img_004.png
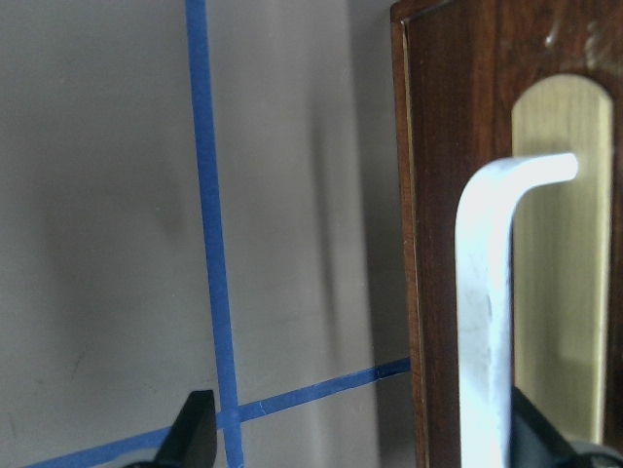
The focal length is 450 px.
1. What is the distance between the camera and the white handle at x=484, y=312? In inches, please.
5.3
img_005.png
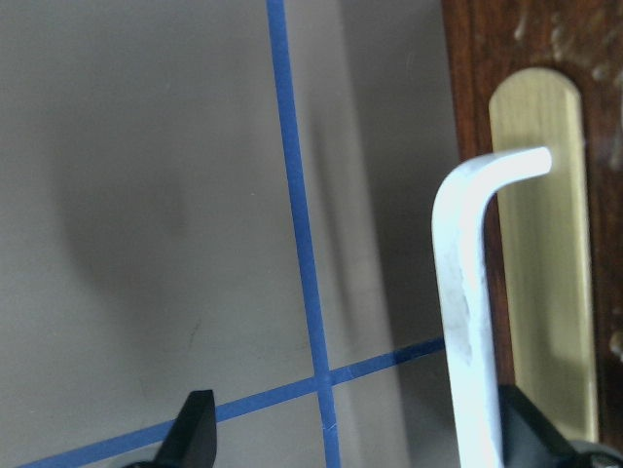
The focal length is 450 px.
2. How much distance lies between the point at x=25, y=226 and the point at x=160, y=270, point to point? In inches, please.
2.5
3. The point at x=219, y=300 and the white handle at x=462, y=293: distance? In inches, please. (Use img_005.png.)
6.0
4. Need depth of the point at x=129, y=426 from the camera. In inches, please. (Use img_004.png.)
9.1
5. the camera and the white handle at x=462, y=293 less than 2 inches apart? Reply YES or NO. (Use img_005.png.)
NO
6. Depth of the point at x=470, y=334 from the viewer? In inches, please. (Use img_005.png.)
5.2
